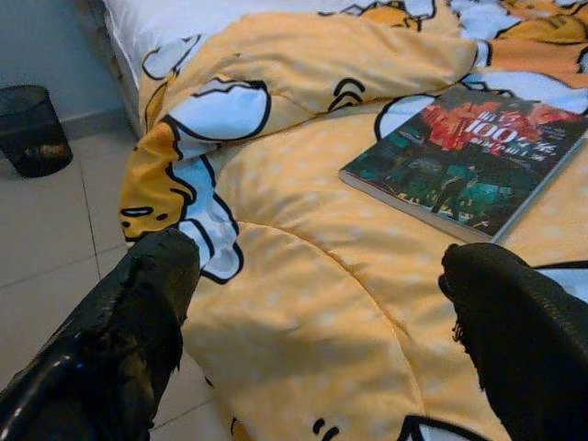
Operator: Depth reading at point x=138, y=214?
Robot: roughly 0.383 metres
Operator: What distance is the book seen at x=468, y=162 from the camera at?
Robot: roughly 0.328 metres
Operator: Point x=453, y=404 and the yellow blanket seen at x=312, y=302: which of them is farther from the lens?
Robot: the yellow blanket seen at x=312, y=302
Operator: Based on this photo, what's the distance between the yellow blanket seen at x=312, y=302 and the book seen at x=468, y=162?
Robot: roughly 0.186 metres
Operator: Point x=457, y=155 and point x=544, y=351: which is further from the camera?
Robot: point x=457, y=155
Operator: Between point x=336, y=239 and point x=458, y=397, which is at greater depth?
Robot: point x=336, y=239
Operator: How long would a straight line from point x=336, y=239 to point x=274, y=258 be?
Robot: roughly 0.058 metres
